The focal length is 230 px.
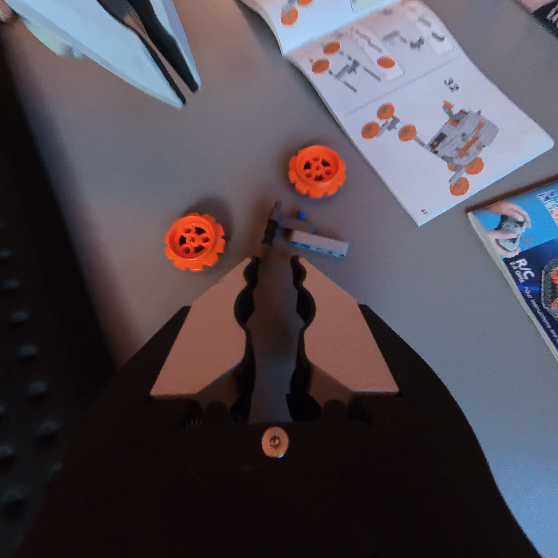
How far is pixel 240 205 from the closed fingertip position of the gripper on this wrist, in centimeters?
5.1

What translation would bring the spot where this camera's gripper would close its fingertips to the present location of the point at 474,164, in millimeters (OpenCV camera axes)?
(144, -70, 18)

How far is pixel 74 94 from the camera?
0.197m

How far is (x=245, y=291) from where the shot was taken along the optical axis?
0.103 meters

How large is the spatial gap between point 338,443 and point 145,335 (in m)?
0.141

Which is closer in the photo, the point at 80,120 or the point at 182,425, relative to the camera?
the point at 182,425

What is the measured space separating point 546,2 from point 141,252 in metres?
0.380

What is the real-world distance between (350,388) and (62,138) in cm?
26.9

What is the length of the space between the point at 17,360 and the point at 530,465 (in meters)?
0.287

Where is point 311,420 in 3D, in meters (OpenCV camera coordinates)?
(0.019, 0.083, 0.137)

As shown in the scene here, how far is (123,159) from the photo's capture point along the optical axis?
0.181 metres

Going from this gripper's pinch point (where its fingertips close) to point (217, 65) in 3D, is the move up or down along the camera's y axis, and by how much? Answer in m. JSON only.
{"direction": "up", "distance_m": 0.170}

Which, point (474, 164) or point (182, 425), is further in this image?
point (474, 164)

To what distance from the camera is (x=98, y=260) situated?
0.534 ft

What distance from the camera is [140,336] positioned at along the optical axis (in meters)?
0.150

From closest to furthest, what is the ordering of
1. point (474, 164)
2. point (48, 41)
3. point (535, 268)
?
point (48, 41) < point (535, 268) < point (474, 164)

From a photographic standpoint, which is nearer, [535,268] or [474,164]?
[535,268]

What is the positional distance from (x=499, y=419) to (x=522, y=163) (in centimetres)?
17.7

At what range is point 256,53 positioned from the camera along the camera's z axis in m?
0.203

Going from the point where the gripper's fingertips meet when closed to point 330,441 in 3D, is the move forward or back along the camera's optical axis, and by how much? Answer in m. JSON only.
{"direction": "back", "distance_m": 0.103}

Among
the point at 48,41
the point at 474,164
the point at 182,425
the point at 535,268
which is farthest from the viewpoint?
the point at 474,164

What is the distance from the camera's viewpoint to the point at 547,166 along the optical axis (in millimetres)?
170

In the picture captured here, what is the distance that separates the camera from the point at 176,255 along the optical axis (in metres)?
0.147

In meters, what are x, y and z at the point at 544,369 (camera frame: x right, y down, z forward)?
(0.158, 0.054, 0.139)

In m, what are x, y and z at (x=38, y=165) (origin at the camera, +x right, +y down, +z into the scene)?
(-0.181, -0.085, 0.176)

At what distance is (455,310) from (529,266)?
5.6 cm

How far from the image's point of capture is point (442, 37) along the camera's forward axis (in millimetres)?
193
